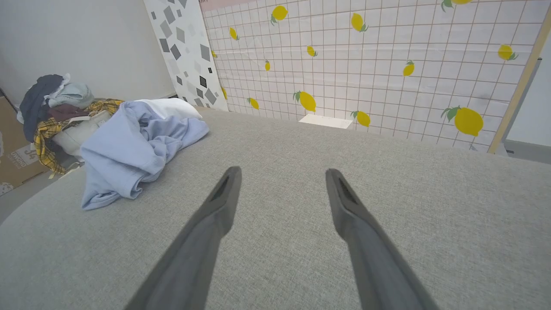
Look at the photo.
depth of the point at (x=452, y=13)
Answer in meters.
about 0.565 meters
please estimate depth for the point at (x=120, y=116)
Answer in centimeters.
about 32.5 centimeters
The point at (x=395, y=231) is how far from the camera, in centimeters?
about 20.2 centimeters
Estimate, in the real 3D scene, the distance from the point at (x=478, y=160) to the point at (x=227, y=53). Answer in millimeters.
about 1119 millimeters
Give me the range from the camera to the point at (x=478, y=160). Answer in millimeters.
about 283 millimeters
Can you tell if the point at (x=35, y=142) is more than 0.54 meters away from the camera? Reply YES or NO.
YES
